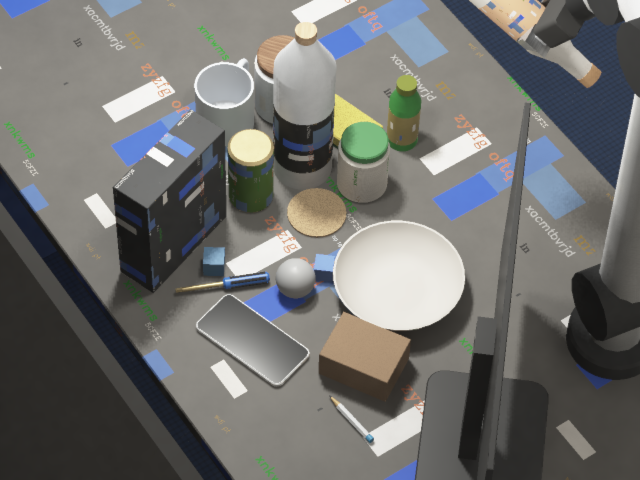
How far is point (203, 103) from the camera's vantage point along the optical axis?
10.666ft

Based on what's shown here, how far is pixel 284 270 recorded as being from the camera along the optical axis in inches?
123.20

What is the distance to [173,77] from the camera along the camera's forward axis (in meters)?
3.390

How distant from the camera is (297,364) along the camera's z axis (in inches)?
121.74

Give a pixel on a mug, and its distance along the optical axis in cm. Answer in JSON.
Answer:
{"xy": [226, 96], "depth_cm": 335.3}

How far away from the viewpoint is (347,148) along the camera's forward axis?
3182mm

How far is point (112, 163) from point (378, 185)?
15.72 inches

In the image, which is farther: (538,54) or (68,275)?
(68,275)

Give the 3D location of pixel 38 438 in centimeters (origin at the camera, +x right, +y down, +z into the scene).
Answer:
(-38.1, 26.8, 300.1)

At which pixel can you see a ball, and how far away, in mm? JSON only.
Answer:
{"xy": [295, 278], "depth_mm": 3122}

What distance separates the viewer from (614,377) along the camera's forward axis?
3090 millimetres

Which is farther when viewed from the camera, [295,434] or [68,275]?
[68,275]

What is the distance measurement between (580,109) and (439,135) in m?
1.173

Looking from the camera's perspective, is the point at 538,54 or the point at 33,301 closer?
the point at 33,301

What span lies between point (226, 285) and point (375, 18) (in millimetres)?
558

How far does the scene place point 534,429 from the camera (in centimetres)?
303.9

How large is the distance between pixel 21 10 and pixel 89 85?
187 millimetres

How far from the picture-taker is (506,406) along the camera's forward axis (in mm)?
3059

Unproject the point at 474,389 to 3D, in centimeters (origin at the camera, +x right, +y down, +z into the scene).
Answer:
(19.9, 19.3, 286.1)
